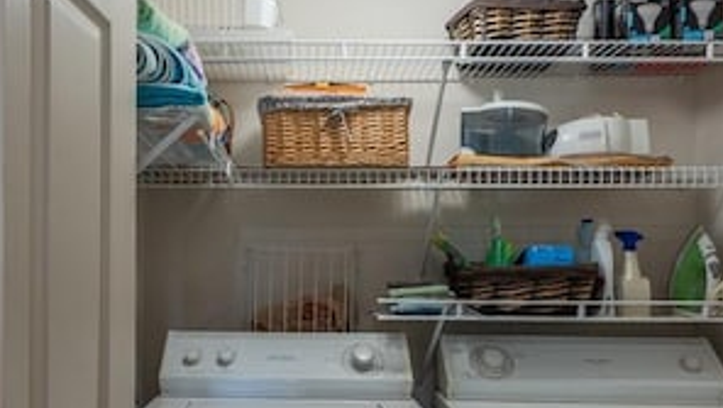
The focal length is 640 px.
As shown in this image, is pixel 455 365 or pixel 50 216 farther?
pixel 455 365

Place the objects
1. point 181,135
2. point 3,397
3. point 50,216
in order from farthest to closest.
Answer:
point 181,135 > point 50,216 > point 3,397

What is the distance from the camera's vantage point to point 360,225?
224cm

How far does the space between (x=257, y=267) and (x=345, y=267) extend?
0.30 meters

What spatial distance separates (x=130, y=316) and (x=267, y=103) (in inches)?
37.2

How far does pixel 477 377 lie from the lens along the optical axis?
1980mm

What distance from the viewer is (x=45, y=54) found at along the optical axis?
2.81 feet

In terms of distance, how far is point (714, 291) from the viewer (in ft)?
6.69

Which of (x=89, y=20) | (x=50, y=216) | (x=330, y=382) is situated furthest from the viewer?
(x=330, y=382)

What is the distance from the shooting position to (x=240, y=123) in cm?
225

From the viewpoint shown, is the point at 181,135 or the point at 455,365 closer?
the point at 181,135

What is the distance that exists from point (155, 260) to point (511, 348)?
122cm

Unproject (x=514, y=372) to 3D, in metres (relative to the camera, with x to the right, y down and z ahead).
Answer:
(0.46, 0.53, 2.02)

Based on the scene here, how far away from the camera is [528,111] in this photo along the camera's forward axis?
2.08 meters

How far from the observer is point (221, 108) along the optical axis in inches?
77.5

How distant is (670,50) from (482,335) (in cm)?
101

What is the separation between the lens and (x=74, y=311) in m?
0.92

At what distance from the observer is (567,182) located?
1995 millimetres

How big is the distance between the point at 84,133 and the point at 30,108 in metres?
0.16

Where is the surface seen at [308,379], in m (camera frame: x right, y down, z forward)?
(-0.17, 0.54, 1.90)

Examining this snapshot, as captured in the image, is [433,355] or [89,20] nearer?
[89,20]

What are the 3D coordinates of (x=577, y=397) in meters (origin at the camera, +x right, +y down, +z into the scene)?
(0.63, 0.58, 1.96)

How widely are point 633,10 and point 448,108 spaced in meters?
0.61
